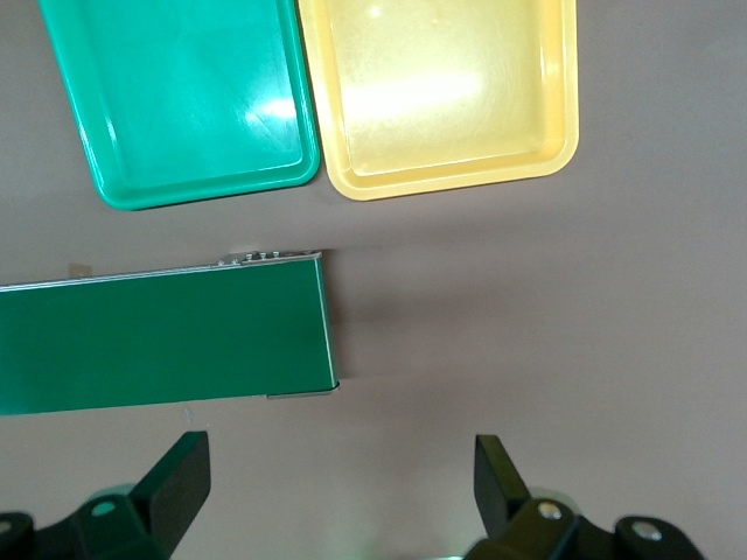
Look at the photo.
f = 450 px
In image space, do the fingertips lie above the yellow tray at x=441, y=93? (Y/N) N
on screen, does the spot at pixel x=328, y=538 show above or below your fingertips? below
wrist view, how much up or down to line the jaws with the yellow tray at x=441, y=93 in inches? 8.8 up
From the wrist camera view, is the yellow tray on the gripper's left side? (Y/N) N
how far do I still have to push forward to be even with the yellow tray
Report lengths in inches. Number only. 13.6
